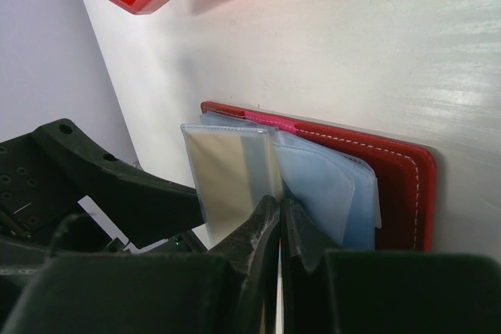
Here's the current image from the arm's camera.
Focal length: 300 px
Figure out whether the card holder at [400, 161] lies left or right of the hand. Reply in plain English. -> Easy: right.
